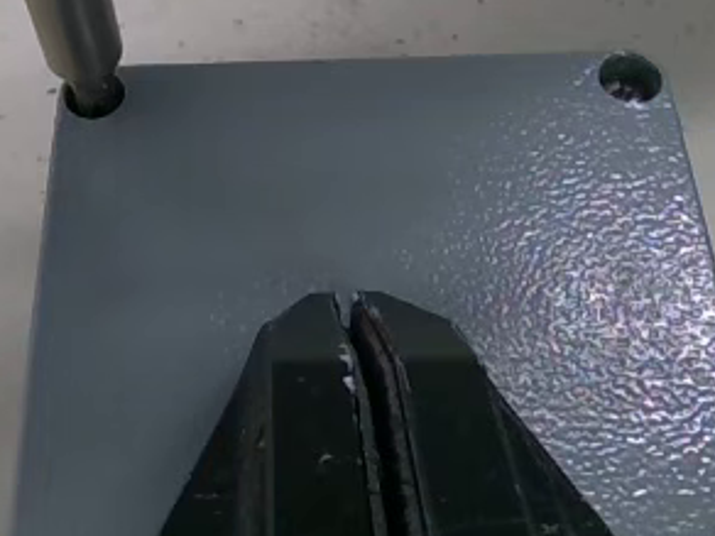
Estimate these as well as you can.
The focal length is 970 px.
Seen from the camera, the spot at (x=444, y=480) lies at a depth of 7.0 centimeters.
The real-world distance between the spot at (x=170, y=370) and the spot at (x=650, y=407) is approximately 4.9 centimeters.
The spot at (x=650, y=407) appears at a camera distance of 10.2 centimeters.
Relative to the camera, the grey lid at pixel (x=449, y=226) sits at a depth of 10.9 centimeters.
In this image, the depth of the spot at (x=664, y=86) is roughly 12.1 centimeters.
